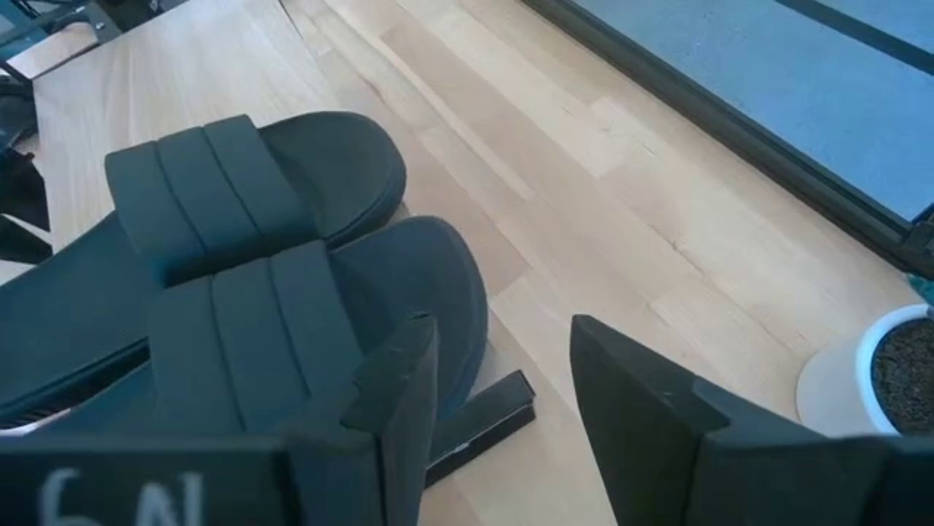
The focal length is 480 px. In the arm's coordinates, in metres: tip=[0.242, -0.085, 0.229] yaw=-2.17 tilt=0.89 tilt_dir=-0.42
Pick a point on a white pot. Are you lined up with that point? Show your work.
White pot: pixel (838, 402)
Going straight down, the gripper lands at: (558, 464)
Offset right in the image ~ 0.159 m
Offset up in the image ~ 0.024 m
Image right, in the arm's axes = (cos(yaw), sin(yaw)) = (cos(-2.17), sin(-2.17)) = (-0.564, -0.826)
Image up, in the arm's axes = (-sin(yaw), cos(yaw)) = (0.826, -0.564)
Move = offset right * image right + offset up * image up = 0.159 * (-0.564, -0.826) + 0.024 * (0.826, -0.564) = (-0.070, -0.145) m
Goal = tip + move = (0.242, -0.085) + (-0.070, -0.145) = (0.172, -0.230) m
Length of the move = sqrt((-0.070)**2 + (-0.145)**2) = 0.161 m
Lined up (within 0.02 m)? 0.161 >= 0.02, so no
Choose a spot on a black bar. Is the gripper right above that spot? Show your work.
Black bar: pixel (498, 411)
Going straight down, the gripper lands at: (558, 464)
Offset right in the image ~ -0.039 m
Offset up in the image ~ 0.034 m
Image right, in the arm's axes = (cos(yaw), sin(yaw)) = (cos(-2.17), sin(-2.17)) = (-0.564, -0.826)
Image up, in the arm's axes = (-sin(yaw), cos(yaw)) = (0.826, -0.564)
Move = offset right * image right + offset up * image up = -0.039 * (-0.564, -0.826) + 0.034 * (0.826, -0.564) = (0.050, 0.013) m
Goal = tip + move = (0.242, -0.085) + (0.050, 0.013) = (0.292, -0.072) m
Length of the move = sqrt(0.050**2 + 0.013**2) = 0.052 m
Lined up (within 0.02 m)? 0.052 >= 0.02, so no
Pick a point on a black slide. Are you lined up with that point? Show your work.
Black slide: pixel (231, 190)
Going straight down, the gripper lands at: (558, 464)
Offset right in the image ~ -0.109 m
Offset up in the image ~ 0.076 m
Image right, in the arm's axes = (cos(yaw), sin(yaw)) = (cos(-2.17), sin(-2.17)) = (-0.564, -0.826)
Image up, in the arm's axes = (-sin(yaw), cos(yaw)) = (0.826, -0.564)
Move = offset right * image right + offset up * image up = -0.109 * (-0.564, -0.826) + 0.076 * (0.826, -0.564) = (0.124, 0.047) m
Goal = tip + move = (0.242, -0.085) + (0.124, 0.047) = (0.366, -0.038) m
Length of the move = sqrt(0.124**2 + 0.047**2) = 0.133 m
Lined up (within 0.02 m)? 0.133 >= 0.02, so no
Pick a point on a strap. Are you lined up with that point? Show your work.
Strap: pixel (212, 212)
Going straight down, the gripper lands at: (558, 464)
Offset right in the image ~ -0.114 m
Offset up in the image ~ 0.065 m
Image right, in the arm's axes = (cos(yaw), sin(yaw)) = (cos(-2.17), sin(-2.17)) = (-0.564, -0.826)
Image up, in the arm's axes = (-sin(yaw), cos(yaw)) = (0.826, -0.564)
Move = offset right * image right + offset up * image up = -0.114 * (-0.564, -0.826) + 0.065 * (0.826, -0.564) = (0.118, 0.058) m
Goal = tip + move = (0.242, -0.085) + (0.118, 0.058) = (0.360, -0.027) m
Length of the move = sqrt(0.118**2 + 0.058**2) = 0.131 m
Lined up (within 0.02 m)? 0.131 >= 0.02, so no
